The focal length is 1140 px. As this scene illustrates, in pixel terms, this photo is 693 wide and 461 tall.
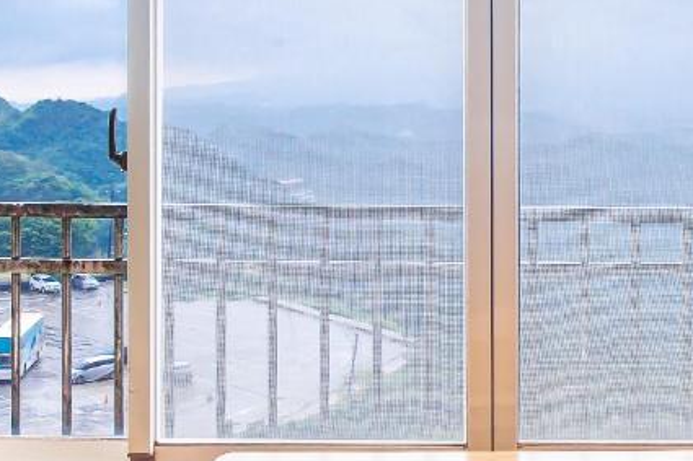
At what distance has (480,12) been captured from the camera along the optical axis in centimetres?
229

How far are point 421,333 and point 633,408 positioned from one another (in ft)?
1.52

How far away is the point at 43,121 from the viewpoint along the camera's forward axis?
2.46 meters

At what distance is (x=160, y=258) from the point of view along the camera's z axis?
2.39 metres

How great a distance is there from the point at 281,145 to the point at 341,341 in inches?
16.5

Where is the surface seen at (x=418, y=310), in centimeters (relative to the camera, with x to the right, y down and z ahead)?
(15, 16, 234)

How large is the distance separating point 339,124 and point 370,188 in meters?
0.14

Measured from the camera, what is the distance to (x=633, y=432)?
7.58 ft

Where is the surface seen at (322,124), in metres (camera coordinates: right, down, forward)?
(-0.05, -0.22, 2.34)

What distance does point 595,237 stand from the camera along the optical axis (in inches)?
90.3

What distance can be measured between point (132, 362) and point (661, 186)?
1135 millimetres

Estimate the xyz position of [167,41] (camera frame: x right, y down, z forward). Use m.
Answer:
(-0.36, -0.39, 2.38)

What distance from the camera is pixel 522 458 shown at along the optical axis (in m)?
2.06

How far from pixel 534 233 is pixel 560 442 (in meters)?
0.43

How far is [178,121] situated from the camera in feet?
7.82

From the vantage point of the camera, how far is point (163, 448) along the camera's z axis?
2.40 meters

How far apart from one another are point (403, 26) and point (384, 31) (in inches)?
1.6

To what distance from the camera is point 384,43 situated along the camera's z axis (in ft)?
7.67
